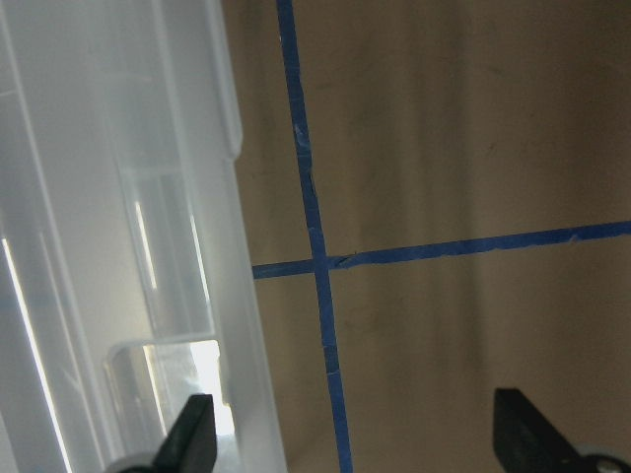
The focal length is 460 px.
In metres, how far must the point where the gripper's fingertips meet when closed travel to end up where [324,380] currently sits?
0.190

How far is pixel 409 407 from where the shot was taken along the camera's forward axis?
345mm

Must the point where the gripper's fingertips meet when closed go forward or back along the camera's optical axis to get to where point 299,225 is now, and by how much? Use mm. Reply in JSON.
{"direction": "forward", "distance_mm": 158}

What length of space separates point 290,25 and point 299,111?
0.176 feet

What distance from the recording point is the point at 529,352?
333 mm

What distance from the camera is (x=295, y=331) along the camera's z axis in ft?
1.098

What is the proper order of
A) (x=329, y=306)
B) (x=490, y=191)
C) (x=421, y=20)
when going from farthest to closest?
(x=329, y=306) → (x=490, y=191) → (x=421, y=20)

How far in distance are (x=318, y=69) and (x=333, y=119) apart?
3.3 centimetres

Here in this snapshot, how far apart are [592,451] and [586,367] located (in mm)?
73

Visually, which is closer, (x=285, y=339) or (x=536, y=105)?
(x=536, y=105)

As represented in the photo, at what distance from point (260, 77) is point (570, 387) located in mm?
315

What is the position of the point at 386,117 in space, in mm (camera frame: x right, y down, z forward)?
(43, -76, 301)

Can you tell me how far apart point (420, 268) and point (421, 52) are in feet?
0.472

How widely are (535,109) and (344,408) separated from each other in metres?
0.252

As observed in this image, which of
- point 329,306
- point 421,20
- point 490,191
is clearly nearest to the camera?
point 421,20

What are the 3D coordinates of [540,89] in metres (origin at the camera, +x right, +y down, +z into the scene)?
(0.142, -0.093, 0.294)

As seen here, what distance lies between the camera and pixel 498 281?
322mm

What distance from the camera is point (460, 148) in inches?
11.95

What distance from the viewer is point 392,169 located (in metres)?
0.308

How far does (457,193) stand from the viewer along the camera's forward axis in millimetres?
310

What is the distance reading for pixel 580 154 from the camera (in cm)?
30.2

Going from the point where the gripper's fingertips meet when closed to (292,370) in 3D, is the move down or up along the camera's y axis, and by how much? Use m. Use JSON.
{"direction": "down", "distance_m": 0.042}

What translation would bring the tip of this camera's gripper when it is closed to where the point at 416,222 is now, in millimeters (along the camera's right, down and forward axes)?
(55, -68, 155)

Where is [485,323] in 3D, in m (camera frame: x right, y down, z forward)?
(0.119, 0.065, 0.329)

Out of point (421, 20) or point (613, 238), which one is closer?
point (421, 20)

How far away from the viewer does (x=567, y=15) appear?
0.932 ft
